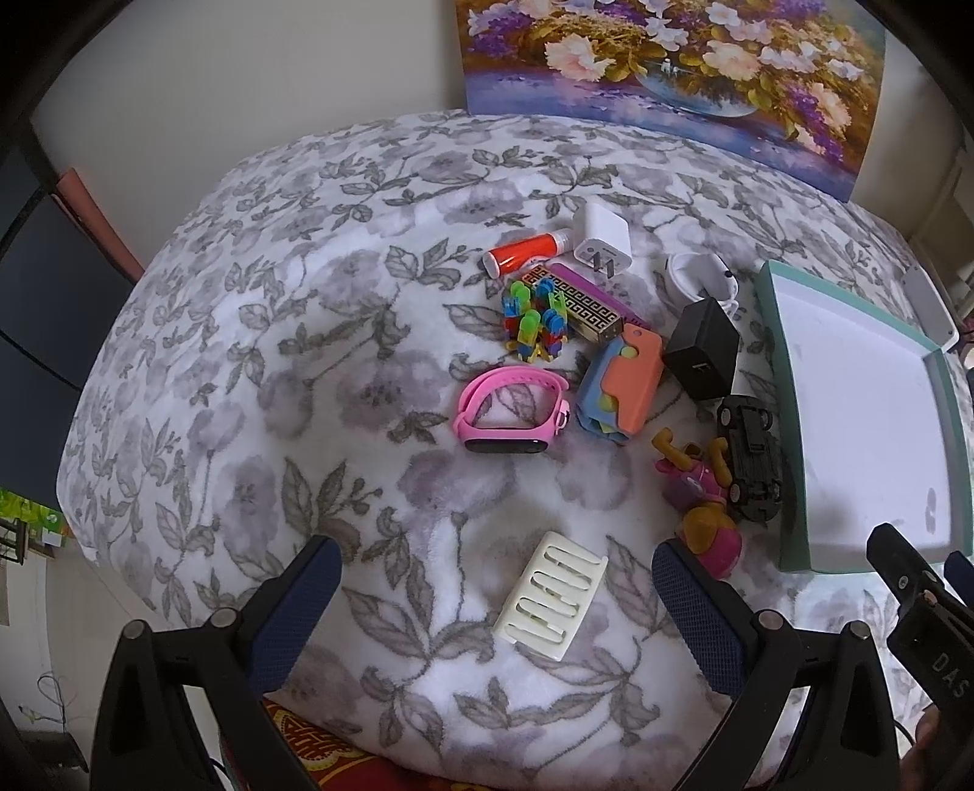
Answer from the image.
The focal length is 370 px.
1. If this photo were flipped left-to-right, would the pink watch located at 481,440 appear to the right or left of the black toy car located at 746,421?
A: right B: left
A
2. Which would a vertical shutter slit moving right-to-left across the frame expose last, the black toy car located at 746,421 or the pink watch located at 481,440?
A: the black toy car B: the pink watch
B
